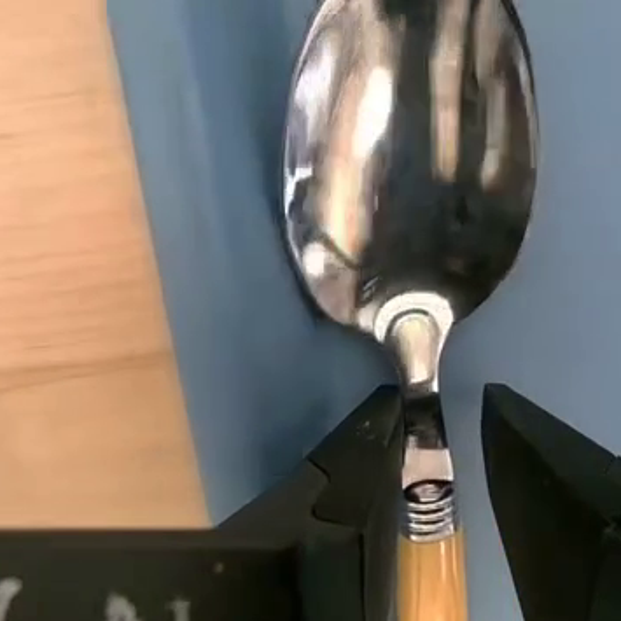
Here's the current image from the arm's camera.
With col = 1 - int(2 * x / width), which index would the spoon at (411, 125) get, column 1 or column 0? Column 0.
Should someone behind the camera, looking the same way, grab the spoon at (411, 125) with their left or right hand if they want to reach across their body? Left.
